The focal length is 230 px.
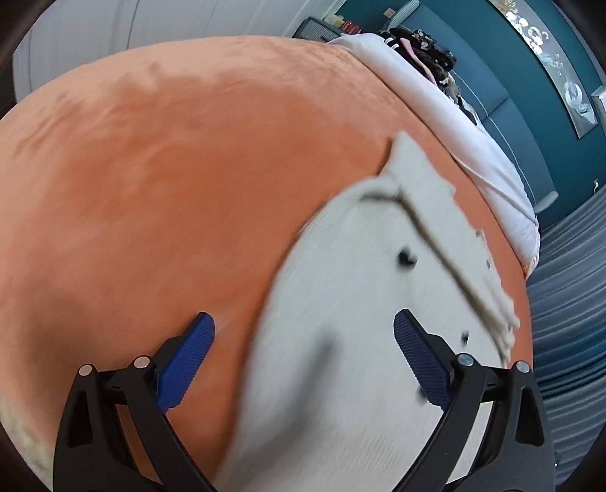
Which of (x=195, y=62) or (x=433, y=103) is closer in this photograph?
(x=195, y=62)

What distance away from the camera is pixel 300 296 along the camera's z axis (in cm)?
13.7

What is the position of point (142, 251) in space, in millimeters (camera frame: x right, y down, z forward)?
(-85, 3, 104)

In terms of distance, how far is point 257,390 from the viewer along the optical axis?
10.2 cm

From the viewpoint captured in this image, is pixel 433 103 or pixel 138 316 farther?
pixel 433 103

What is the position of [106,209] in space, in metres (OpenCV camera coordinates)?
(-0.112, -0.021, 0.098)

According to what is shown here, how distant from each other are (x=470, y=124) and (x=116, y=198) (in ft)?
3.530

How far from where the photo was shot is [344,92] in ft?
1.175

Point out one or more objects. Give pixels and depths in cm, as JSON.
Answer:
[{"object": "orange blanket", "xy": [171, 170], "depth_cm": 13.0}, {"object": "small cream knit garment", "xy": [341, 303], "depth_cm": 15.0}, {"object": "white duvet", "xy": [447, 110], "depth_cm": 64.0}]

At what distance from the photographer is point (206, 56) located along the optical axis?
20.4 cm

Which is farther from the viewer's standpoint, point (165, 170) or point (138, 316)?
point (165, 170)

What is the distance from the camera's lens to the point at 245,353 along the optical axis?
0.114 m

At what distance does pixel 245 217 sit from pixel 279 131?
0.110 m

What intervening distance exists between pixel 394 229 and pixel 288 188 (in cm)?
11.6

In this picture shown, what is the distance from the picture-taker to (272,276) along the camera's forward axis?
0.467 ft

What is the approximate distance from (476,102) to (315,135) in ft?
5.790

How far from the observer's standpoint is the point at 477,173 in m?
0.745

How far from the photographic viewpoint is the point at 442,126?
2.238ft
